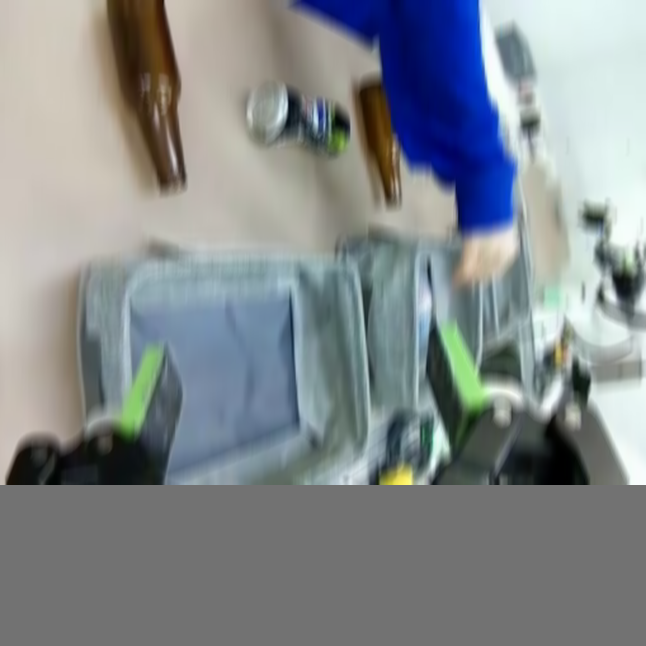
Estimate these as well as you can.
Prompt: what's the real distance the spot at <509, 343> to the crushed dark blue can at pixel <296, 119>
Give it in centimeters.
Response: Around 193 cm

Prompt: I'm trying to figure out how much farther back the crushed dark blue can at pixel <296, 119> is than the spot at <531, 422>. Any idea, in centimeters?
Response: Around 39 cm

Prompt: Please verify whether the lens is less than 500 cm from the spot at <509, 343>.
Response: Yes

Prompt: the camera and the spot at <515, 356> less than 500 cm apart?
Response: Yes

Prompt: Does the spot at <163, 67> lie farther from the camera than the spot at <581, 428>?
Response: Yes

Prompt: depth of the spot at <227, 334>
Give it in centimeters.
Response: Around 44 cm

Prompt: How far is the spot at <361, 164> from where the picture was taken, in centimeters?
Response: Around 67 cm

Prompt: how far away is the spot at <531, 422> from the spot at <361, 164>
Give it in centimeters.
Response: Around 59 cm

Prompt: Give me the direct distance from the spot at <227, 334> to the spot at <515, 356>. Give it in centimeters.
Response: Around 218 cm

